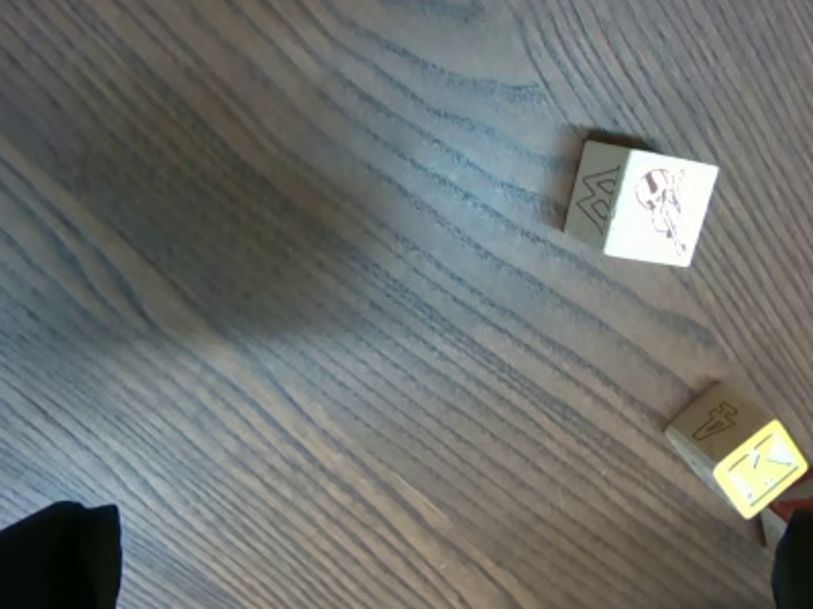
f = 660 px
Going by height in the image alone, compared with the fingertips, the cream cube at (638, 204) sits higher.
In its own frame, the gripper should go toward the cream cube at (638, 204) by 6.3 centimeters right and 1.5 centimeters up.
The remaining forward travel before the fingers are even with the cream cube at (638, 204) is 11.3 centimeters.
